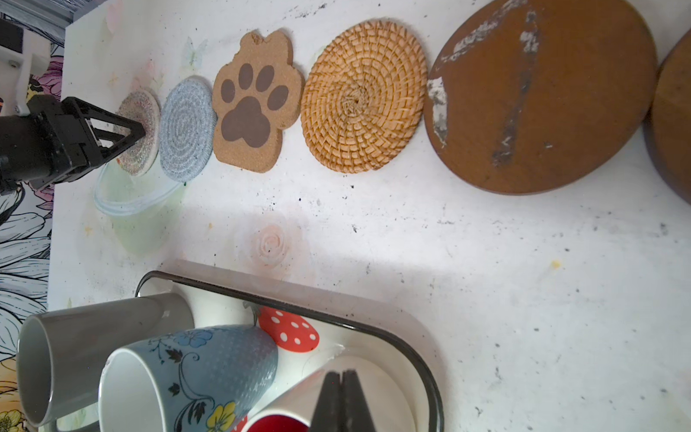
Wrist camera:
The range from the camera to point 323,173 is 24 cm.
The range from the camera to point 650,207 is 15 cm.
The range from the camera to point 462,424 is 18 cm.
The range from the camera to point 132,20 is 41 cm.
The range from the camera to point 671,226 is 14 cm.
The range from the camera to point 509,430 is 17 cm.
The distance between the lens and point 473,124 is 18 cm.
